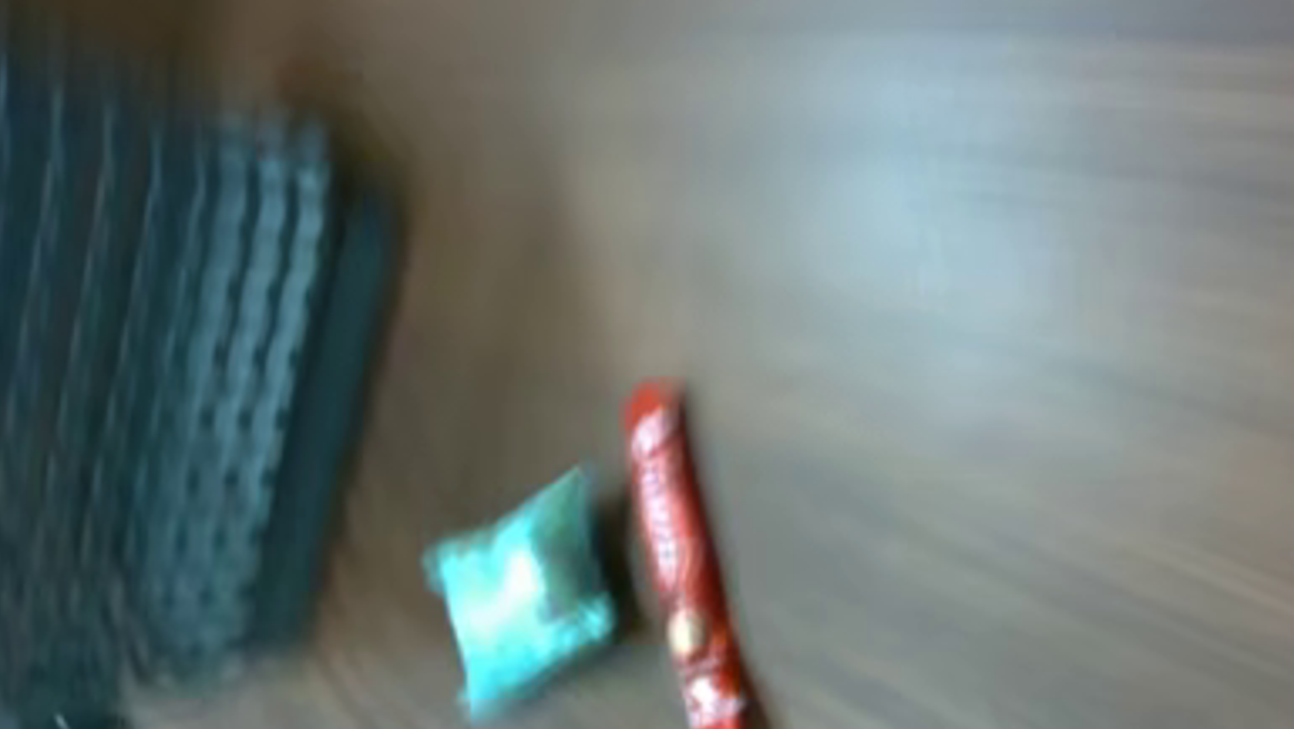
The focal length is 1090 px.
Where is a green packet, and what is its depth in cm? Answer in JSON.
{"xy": [519, 576], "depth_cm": 48.2}
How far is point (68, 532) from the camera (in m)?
0.557
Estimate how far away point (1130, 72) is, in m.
0.330
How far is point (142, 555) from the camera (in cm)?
59.1
